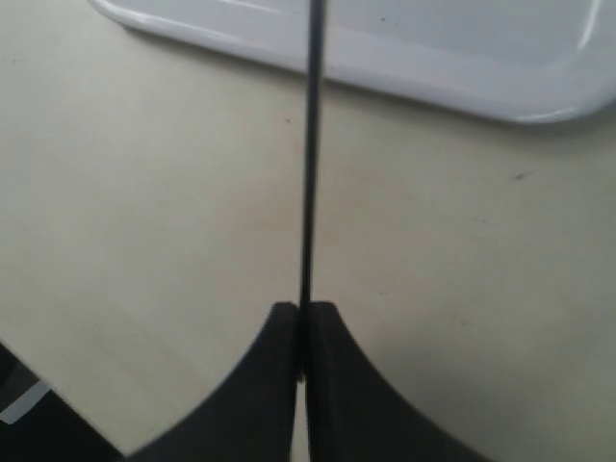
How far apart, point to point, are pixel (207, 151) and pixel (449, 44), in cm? 9 cm.
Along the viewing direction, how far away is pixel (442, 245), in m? 0.15 m.
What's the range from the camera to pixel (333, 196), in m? 0.16 m.
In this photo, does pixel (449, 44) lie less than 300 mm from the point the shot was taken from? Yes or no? Yes.
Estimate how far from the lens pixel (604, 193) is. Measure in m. 0.14 m.
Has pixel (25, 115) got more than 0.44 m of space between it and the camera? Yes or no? No.
